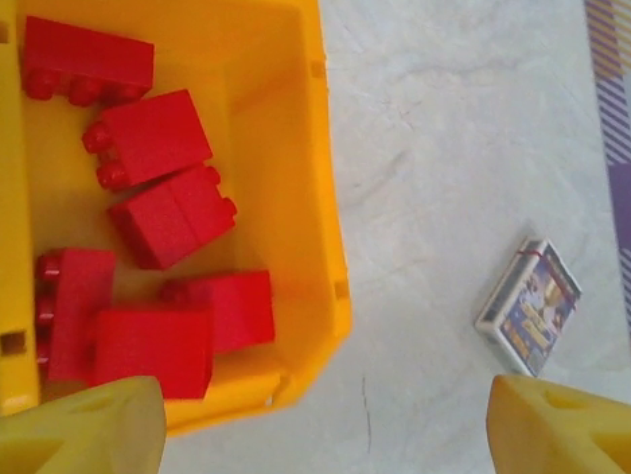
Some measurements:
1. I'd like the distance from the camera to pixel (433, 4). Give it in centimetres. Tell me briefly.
Pixel (433, 4) appears at a camera distance of 35.5 cm.
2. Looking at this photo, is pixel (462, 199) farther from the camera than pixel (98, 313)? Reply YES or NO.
YES.
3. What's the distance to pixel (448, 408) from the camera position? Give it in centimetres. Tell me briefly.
The distance from the camera to pixel (448, 408) is 34.6 cm.
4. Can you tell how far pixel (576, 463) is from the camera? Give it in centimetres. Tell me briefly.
Looking through the camera, pixel (576, 463) is about 6.4 cm away.
